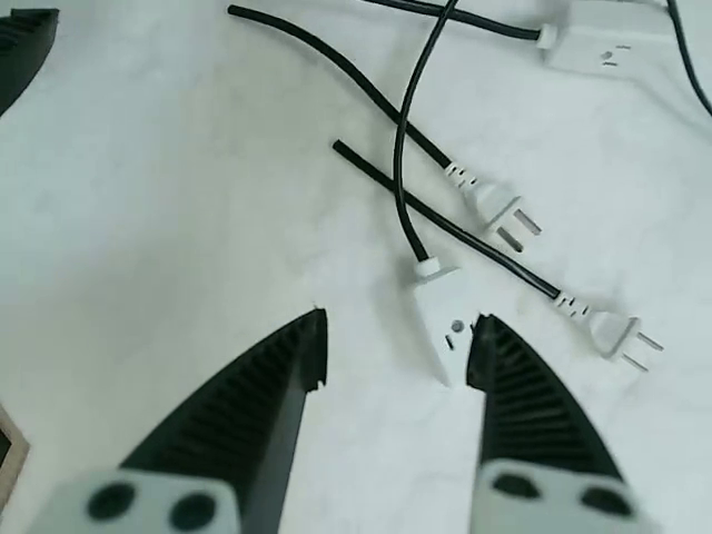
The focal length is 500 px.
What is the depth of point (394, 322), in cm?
22.9
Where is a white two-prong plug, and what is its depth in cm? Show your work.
Location: (612, 330)
Endpoints: (598, 352), (613, 311)
Apparent span = sqrt((613 - 598)^2 + (352 - 311)^2) = 44 px
Actual span: about 2.0 cm
Distance from the camera = focal length * actual span / apparent span = 500 * 2.0 / 44 = 22.7 cm
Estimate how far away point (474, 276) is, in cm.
23.5
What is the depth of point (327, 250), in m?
0.229
